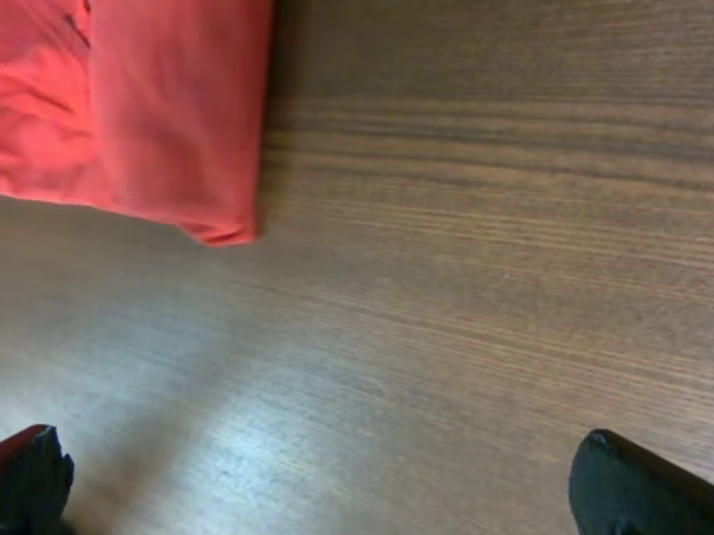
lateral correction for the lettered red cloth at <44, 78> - Left 7.3 inches.
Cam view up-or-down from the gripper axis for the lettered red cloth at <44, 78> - Up.
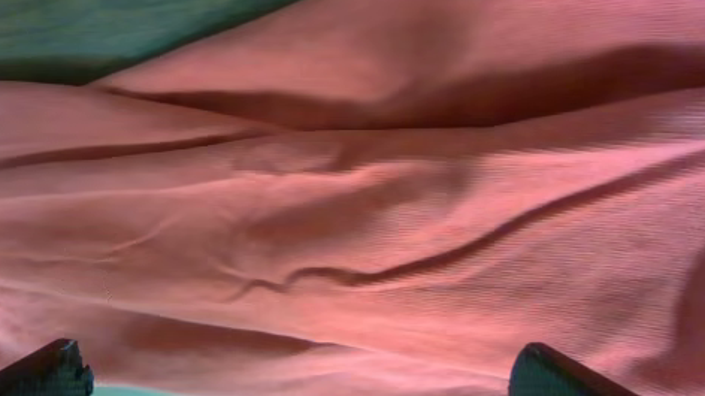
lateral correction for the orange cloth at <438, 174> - Right 1.3 inches.
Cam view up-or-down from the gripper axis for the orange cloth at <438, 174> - Up.
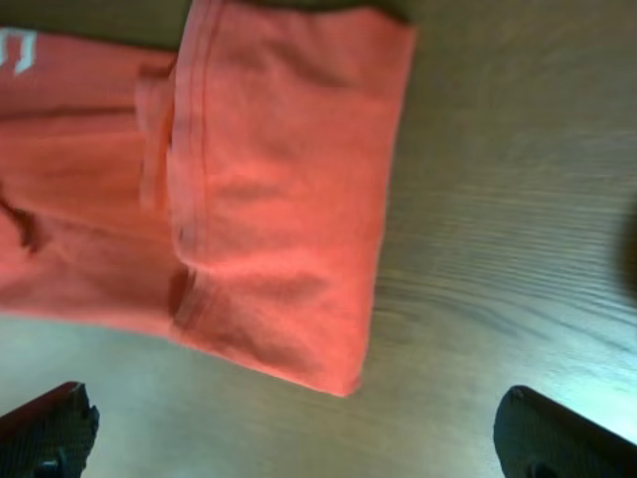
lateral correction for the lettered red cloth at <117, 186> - Left 4.1 inches.
